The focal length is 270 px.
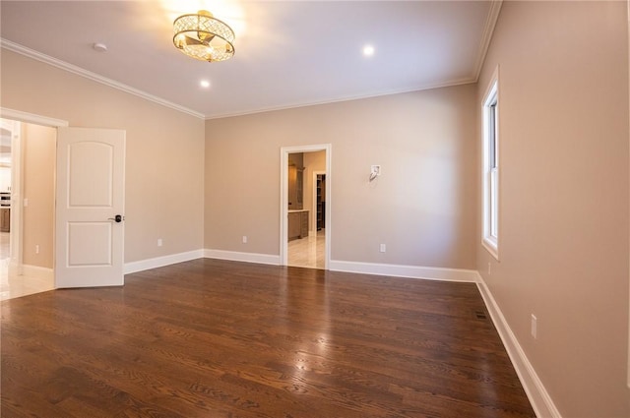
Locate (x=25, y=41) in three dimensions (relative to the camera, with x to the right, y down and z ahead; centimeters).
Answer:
(-324, -187, 307)

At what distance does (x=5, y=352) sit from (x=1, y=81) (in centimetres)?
295

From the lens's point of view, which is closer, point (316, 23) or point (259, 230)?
point (316, 23)

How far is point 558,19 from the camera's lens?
4.62 ft

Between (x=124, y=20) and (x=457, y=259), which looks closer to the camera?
(x=124, y=20)

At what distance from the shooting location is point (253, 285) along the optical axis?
12.8 feet

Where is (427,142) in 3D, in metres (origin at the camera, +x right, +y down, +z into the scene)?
(1.72, -1.02, 4.18)

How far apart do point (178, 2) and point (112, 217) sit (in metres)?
2.87

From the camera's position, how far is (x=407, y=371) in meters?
1.91

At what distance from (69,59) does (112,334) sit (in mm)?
3443

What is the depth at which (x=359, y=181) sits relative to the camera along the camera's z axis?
4598 millimetres

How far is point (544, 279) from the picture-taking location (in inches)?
61.6

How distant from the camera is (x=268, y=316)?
2.84 meters

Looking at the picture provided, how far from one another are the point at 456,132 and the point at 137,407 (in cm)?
457

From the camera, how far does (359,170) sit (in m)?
4.60

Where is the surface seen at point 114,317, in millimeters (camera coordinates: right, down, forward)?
(-2033, 1099, 2789)

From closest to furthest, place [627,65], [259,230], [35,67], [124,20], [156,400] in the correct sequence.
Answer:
[627,65] < [156,400] < [124,20] < [35,67] < [259,230]

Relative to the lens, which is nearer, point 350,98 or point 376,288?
point 376,288

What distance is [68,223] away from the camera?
12.0 ft

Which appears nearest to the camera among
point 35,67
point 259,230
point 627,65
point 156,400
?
point 627,65

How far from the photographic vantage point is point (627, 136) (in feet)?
2.97

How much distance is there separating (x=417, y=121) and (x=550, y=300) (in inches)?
131

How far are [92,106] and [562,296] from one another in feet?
17.9
